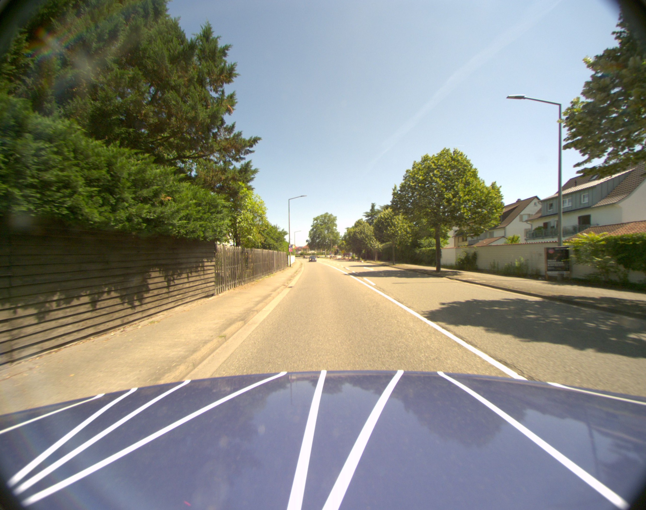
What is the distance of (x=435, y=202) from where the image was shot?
16.8 meters

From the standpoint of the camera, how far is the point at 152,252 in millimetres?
5278

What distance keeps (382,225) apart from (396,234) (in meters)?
2.44

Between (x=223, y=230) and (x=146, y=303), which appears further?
(x=223, y=230)

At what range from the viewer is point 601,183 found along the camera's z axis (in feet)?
19.2

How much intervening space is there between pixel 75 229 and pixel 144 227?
132 centimetres

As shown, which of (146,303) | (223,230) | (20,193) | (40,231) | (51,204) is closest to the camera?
(20,193)

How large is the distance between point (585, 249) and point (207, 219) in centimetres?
1423

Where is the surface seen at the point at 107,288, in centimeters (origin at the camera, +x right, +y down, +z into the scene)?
(-404, 58, 423)

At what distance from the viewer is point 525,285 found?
12.2m

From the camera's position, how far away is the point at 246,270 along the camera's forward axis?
11488 mm

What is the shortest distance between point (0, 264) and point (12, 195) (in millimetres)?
1044

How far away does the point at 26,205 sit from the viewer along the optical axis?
2654 mm

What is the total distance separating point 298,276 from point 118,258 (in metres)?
13.4

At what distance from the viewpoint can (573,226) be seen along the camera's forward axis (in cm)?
2670

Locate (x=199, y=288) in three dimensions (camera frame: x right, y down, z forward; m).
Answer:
(-3.92, 0.97, 7.15)

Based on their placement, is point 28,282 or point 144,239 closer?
point 28,282

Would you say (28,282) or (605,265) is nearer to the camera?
(28,282)

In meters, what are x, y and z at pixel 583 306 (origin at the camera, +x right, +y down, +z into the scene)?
(8.21, 1.54, 7.19)

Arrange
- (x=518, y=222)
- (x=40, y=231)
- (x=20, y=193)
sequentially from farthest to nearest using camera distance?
(x=518, y=222)
(x=40, y=231)
(x=20, y=193)

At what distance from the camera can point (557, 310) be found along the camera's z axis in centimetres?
672

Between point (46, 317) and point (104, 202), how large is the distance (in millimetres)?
1866

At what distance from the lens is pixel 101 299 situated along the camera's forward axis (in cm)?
413
